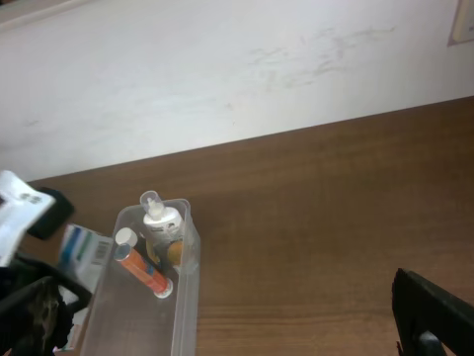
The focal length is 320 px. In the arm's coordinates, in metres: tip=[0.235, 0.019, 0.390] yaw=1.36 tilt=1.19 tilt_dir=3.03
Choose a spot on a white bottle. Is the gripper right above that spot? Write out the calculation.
White bottle: at (162, 218)
Going straight down, the gripper lands: below the image
Offset right in the image ≈ -0.169 m
Offset up in the image ≈ 0.271 m
Image right, in the arm's axes = (cos(yaw), sin(yaw)) = (cos(1.36), sin(1.36)) = (0.209, 0.978)
Image up, in the arm's axes = (-sin(yaw), cos(yaw)) = (-0.978, 0.209)
Move = offset right × image right + offset up × image up = -0.169 × (0.209, 0.978) + 0.271 × (-0.978, 0.209) = (-0.300, -0.109) m
New position = tip + move = (0.235, 0.019) + (-0.300, -0.109) = (-0.065, -0.090) m
Distance to move = √((-0.300)² + (-0.109)²) = 0.319 m
Lined up (within 0.02 m)? 0.319 ≥ 0.02, so no
